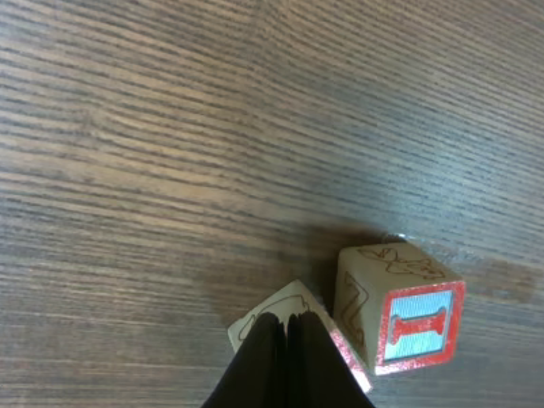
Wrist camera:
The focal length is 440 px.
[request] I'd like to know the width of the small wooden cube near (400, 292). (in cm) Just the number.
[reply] 4.1
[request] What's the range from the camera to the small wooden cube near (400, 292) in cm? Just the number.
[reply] 12.9
